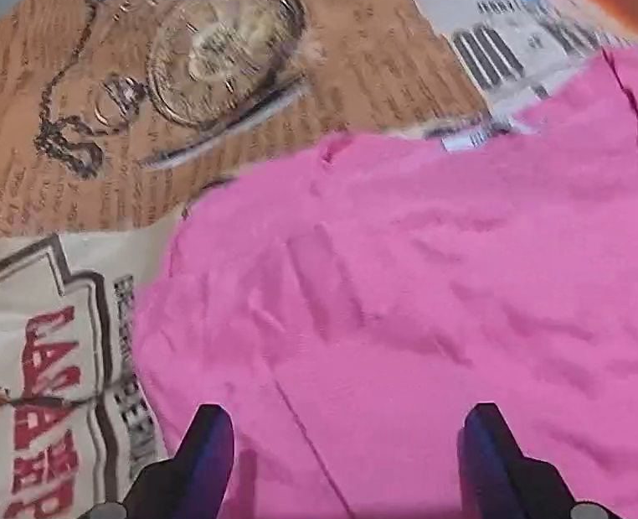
What's the range from the camera to the pink garment at (514, 333)? Spell it out.
Fifteen centimetres.
What's the range from the camera to the surface at (43, 379)? Spell it out.
Twenty-four centimetres.
What's the range from the camera to the surface at (395, 242)? Spell it out.
Nineteen centimetres.
What's the range from the camera to the surface at (54, 518)? Spell it out.
Sixteen centimetres.
What's the range from the camera to the printed bedspread at (222, 80)? Spell it out.
Thirty-five centimetres.
What's the range from the camera to the surface at (592, 12)? Spell it out.
Thirty-six centimetres.
Estimate the distance between the camera and the surface at (17, 197). Spell it out.
Thirty centimetres.
What's the range from the camera to the surface at (90, 334)? Spell it out.
Twenty-six centimetres.
